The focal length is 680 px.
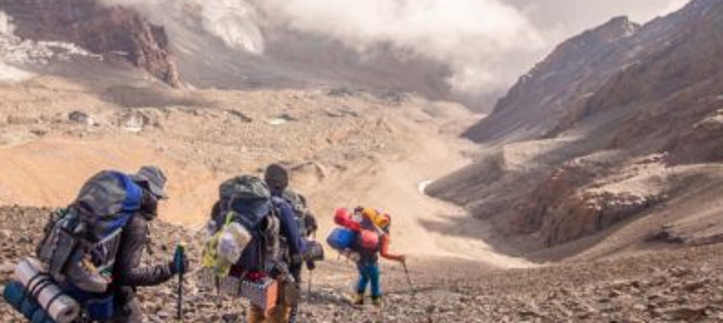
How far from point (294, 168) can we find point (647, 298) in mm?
57682

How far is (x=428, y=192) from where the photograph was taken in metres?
75.5

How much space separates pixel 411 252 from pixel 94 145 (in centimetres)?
3142

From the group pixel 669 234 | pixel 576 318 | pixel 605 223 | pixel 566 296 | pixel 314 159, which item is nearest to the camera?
pixel 576 318

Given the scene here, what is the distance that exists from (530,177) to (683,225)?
115ft

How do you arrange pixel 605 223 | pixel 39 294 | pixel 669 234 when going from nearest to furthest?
pixel 39 294 < pixel 669 234 < pixel 605 223

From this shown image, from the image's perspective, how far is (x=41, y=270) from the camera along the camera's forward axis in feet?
20.3

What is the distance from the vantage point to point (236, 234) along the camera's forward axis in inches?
283

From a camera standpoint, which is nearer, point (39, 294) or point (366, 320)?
point (39, 294)

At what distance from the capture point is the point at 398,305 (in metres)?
13.4

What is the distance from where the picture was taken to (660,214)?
36559mm

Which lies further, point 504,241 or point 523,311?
point 504,241

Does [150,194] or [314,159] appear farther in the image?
[314,159]

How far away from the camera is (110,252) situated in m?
6.29

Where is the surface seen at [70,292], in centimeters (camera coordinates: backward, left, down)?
(-623, 276, 125)

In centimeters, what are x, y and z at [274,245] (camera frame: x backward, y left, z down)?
(-768, 99, 95)

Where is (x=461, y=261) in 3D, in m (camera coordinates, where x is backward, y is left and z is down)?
(-35.45, -4.85, 5.00)

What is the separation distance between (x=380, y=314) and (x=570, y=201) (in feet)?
112

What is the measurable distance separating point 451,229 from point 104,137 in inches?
1437

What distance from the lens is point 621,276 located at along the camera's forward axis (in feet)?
49.7

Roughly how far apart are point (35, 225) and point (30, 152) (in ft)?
127

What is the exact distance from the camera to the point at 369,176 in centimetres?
7005

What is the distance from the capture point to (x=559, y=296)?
43.0ft
